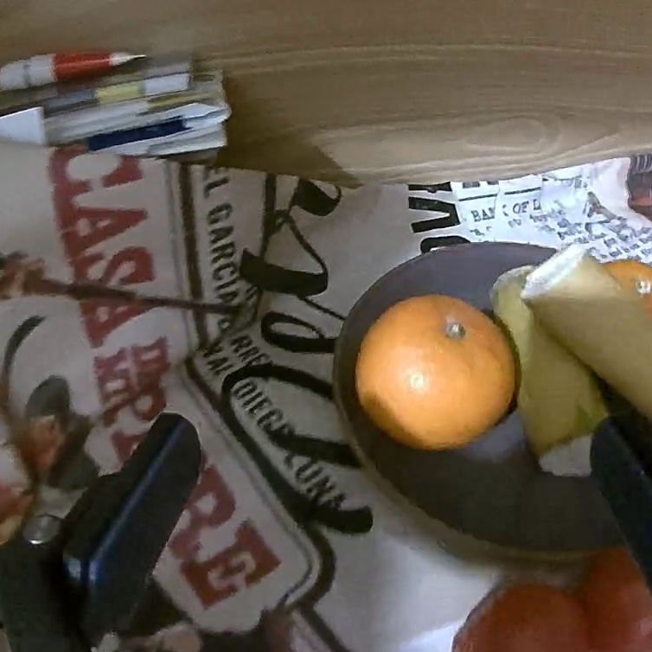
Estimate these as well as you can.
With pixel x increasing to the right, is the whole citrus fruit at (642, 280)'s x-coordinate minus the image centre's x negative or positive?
positive

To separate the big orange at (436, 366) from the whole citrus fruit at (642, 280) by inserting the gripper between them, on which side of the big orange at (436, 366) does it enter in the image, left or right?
right

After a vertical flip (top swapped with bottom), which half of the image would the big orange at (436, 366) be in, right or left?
right

